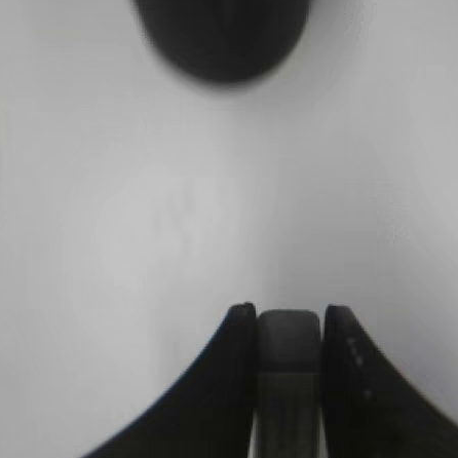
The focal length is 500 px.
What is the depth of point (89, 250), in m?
0.21
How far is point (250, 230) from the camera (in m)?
0.22
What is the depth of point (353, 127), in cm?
22.4
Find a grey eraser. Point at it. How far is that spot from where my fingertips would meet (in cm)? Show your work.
Where the fingertips would meet: pixel (289, 357), depth ≈ 12.0 cm
Grey eraser: pixel (289, 355), depth ≈ 10.8 cm
Forward = object depth - fingertip depth = 10.8 - 12.0 = -1.2 cm
Right of the fingertips ≈ 0.0 cm
Down from the fingertips ≈ -0.4 cm
Straight-line distance = sqrt(forward^2 + right^2 + down^2) = sqrt((-1.2)^2 + 0.0^2 + (-0.4)^2) = 1.3 cm
